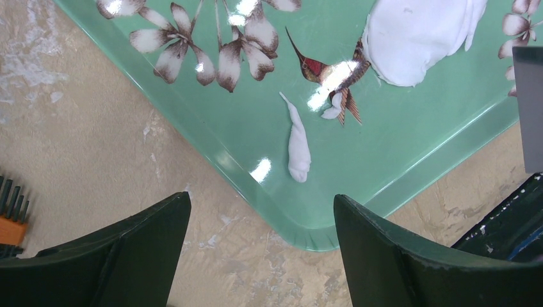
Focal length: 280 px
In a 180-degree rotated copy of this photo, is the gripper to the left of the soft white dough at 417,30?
No.
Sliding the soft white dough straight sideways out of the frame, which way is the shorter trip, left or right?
Right.
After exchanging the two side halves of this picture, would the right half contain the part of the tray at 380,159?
No.
